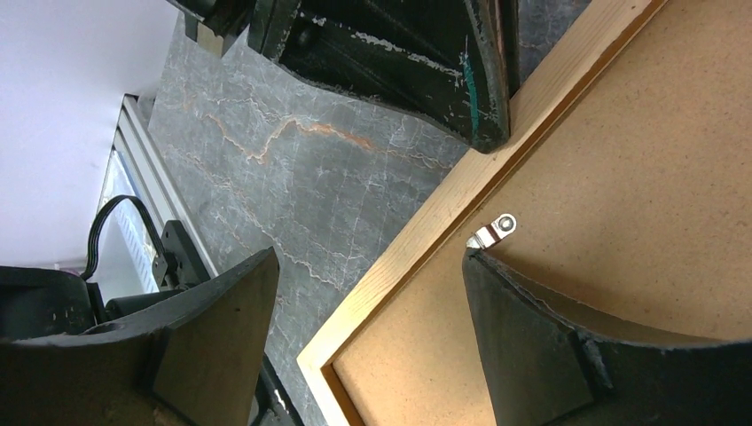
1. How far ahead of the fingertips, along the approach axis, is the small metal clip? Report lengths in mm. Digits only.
5
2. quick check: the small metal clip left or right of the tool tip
right
